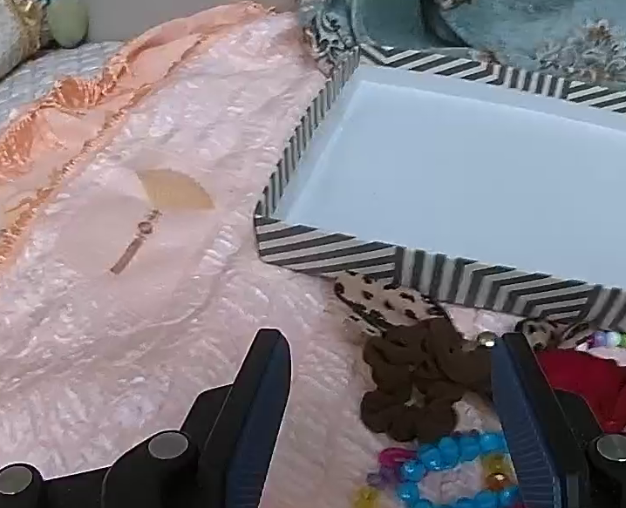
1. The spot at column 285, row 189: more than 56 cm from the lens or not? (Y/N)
N
